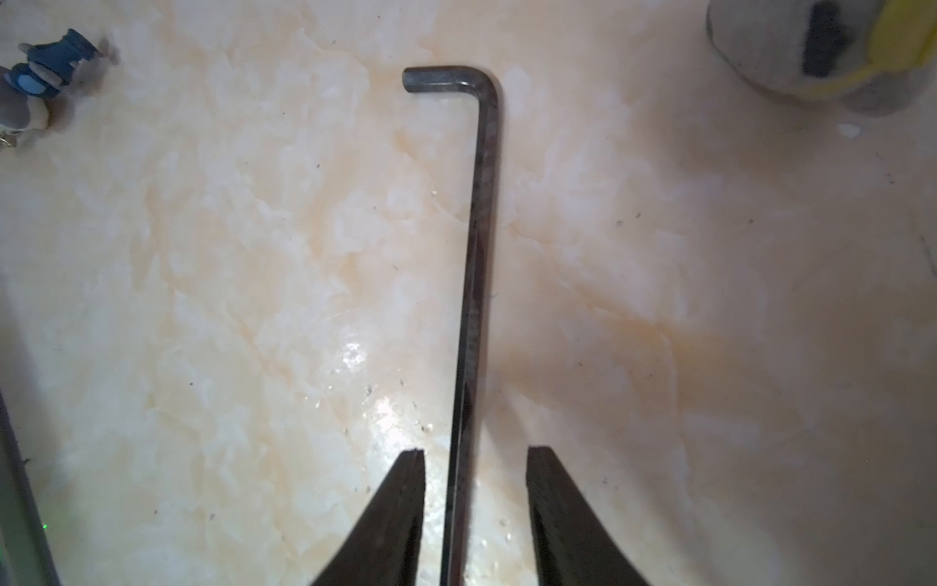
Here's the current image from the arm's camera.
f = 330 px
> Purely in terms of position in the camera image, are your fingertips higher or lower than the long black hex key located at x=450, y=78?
Lower.
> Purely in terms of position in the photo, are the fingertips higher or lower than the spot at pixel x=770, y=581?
Higher.
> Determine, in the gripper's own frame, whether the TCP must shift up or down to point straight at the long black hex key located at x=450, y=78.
Up.
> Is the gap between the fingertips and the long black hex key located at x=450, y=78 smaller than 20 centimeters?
Yes.
